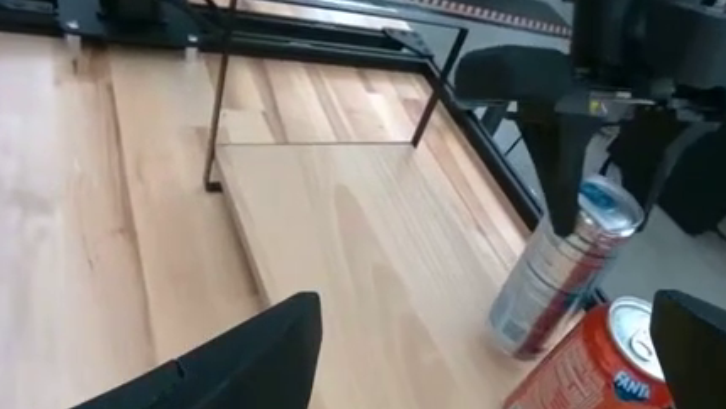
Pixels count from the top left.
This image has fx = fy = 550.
How much distance separates the camera from the can at (x=593, y=391) in inches?
=> 11.7
how much do we translate the arm in the plane at right angles to the fingers to target the can at (x=593, y=391)
I need it in inches. Count left and down as positive.
=> (-2.8, 5.4)
